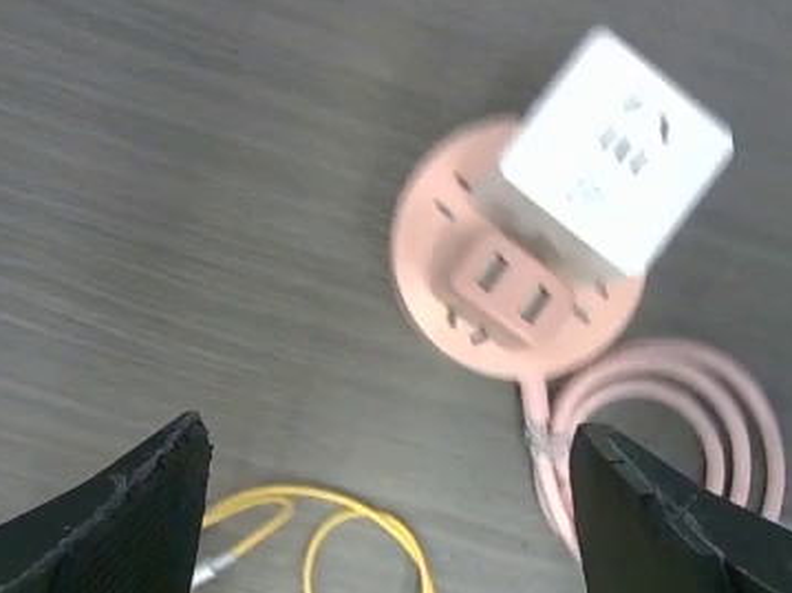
Q: Would turning the camera left swing it toward or away from the white plug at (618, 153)?
A: away from
Q: Would pulling the pink socket toward the white plug mean dragging it to the left in the image?
A: no
Q: If a banner gradually covered the image from the bottom up, which of the pink socket or the white plug would be hidden first?
A: the pink socket
